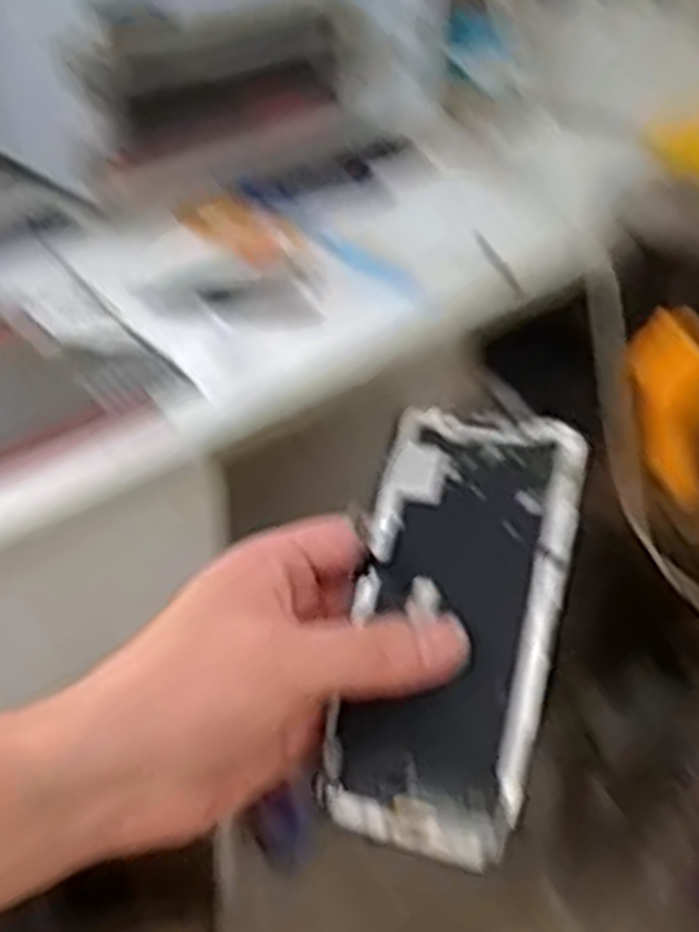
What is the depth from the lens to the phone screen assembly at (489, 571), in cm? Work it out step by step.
Edge pixels: (498, 414), (409, 854)
Real size across the line of sight ≈ 14.8 cm
Apparent size = sqrt((498 - 409)^2 + (854 - 414)^2) = 449 px
Focal length ≈ 1130 px
Distance from the camera = focal length * real size / apparent size = 1130 * 14.8 / 449 = 37.2 cm
